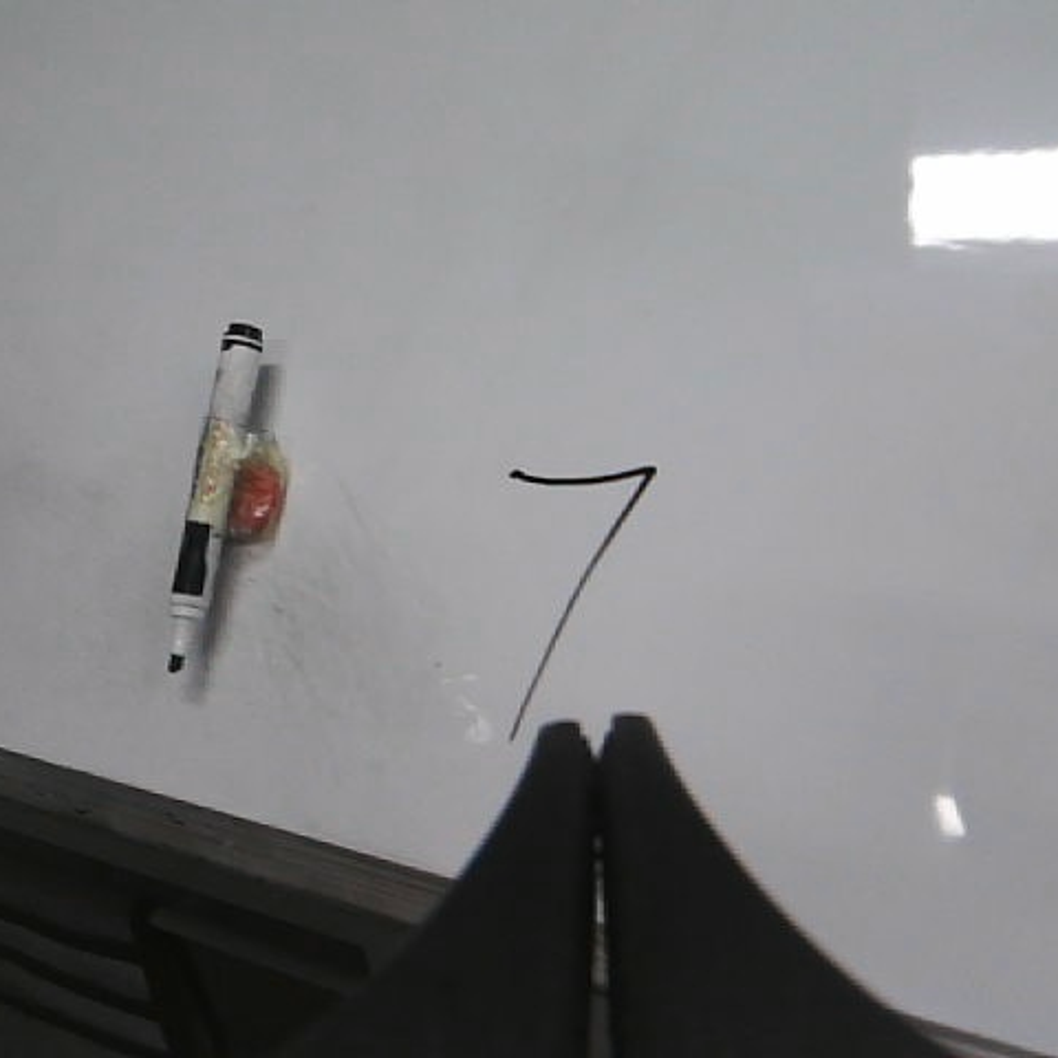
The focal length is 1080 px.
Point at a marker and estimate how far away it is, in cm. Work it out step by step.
Location: (225, 428)
Opposite edges: (174, 671), (247, 324)
Apparent span = √((247 − 174)² + (671 − 324)²) = 355 px
Actual span ≈ 13.7 cm
Distance = focal length × actual span ÷ apparent span = 1080 × 13.7 ÷ 355 = 41.7 cm
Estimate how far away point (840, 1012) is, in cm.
6.4
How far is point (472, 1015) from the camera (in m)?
0.07
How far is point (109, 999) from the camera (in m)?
0.60
